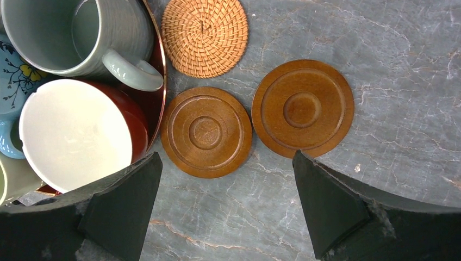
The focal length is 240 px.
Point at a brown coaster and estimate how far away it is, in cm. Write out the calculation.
Pixel: (303, 100)
Edge pixels: (252, 111), (354, 106)
Size in the image = sqrt((354 - 252)^2 + (111 - 106)^2) = 102 px
Physical size: about 10.8 cm
Distance from the camera = focal length * physical size / size in the image = 240 * 10.8 / 102 = 25.4 cm
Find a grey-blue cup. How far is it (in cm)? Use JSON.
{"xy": [82, 38], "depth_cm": 27.0}
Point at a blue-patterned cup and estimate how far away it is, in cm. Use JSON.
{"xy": [21, 78], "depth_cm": 20.1}
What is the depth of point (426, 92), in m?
0.247
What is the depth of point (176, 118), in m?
0.274
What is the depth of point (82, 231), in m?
0.071
